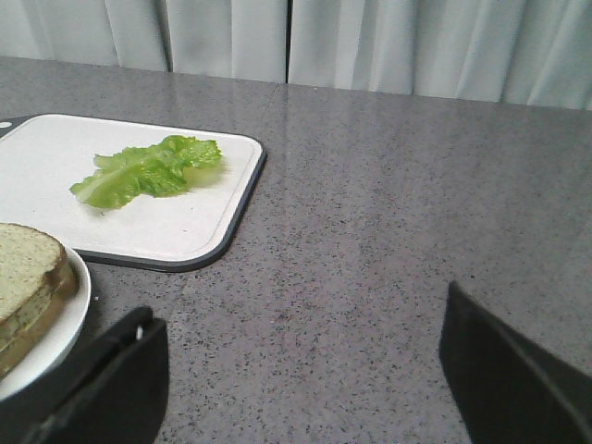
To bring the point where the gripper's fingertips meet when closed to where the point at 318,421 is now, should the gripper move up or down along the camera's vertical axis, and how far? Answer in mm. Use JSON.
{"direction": "down", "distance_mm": 97}

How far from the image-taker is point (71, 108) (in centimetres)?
62.5

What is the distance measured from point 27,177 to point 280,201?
0.266m

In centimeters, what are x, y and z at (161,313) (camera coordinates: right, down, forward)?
(-9.9, 7.7, 34.4)

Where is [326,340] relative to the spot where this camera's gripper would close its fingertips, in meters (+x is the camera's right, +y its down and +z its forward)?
(0.021, 0.062, 0.213)

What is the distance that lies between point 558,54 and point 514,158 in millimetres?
211

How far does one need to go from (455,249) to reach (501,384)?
35.2 centimetres

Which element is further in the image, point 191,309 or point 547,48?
point 547,48

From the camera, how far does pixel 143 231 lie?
0.413 meters

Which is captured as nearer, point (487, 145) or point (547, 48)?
point (487, 145)

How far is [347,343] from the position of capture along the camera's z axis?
32.9cm

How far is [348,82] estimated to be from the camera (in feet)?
2.396

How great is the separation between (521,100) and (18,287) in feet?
2.327

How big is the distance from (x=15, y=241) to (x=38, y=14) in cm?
55.0

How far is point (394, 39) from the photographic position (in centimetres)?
67.5

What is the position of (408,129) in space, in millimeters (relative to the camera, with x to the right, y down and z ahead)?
(157, -112, 622)

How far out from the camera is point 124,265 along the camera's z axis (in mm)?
383

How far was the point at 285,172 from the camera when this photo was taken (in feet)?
1.696

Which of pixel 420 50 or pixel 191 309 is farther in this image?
pixel 420 50

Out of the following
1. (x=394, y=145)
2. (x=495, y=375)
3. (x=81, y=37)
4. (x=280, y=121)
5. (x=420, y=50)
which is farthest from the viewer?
(x=81, y=37)

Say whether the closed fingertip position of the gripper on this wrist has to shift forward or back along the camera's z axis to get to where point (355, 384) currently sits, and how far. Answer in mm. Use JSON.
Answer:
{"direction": "forward", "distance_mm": 186}

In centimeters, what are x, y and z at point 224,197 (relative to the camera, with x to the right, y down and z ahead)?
(-7.0, -1.4, 46.2)

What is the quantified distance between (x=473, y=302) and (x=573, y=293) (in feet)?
1.094

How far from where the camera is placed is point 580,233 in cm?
44.8

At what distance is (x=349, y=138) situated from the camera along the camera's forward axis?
23.37 inches

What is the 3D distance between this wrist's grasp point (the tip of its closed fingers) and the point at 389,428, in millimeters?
199

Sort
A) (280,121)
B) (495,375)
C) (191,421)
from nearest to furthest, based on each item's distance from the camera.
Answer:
(495,375) → (191,421) → (280,121)
